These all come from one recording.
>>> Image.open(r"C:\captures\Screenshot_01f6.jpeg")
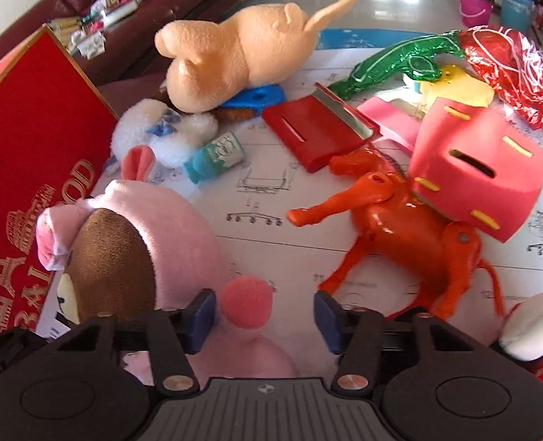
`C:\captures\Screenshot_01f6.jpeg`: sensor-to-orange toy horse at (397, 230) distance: 17.0 cm
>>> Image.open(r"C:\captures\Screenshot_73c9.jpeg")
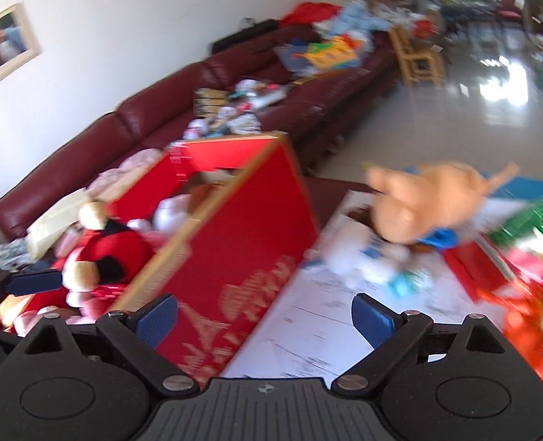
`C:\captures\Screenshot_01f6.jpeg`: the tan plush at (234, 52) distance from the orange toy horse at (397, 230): 22.1 cm
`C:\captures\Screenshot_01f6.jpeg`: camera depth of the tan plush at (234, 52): 25.6 cm
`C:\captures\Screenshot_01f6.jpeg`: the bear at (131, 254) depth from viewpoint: 11.8 cm
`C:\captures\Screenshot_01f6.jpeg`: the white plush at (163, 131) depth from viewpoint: 28.9 cm
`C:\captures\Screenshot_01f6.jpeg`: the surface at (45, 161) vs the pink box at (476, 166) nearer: The pink box at (476, 166)
